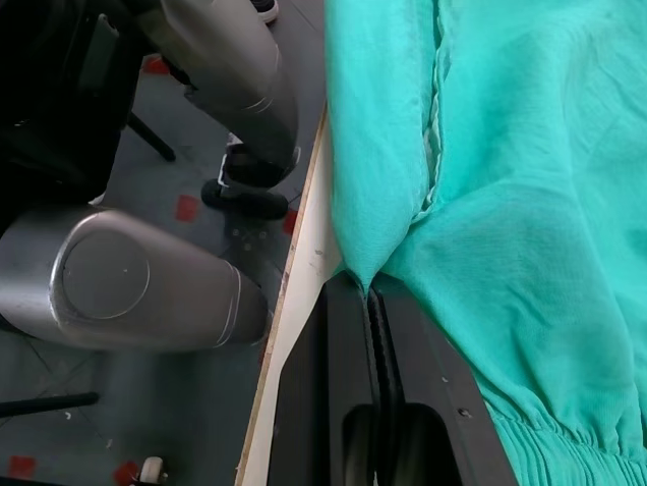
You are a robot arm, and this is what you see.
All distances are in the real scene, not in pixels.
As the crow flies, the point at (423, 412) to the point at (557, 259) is 6.0cm.
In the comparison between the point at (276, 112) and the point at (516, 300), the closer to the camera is the point at (516, 300).
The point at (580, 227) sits 9.8cm from the camera.
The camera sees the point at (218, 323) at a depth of 36.4cm.
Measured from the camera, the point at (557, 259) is 9.8cm away.
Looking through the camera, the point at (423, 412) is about 6.0cm away.
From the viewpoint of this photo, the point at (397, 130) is 10.1cm away.
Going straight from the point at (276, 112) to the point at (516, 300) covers 39.1cm.
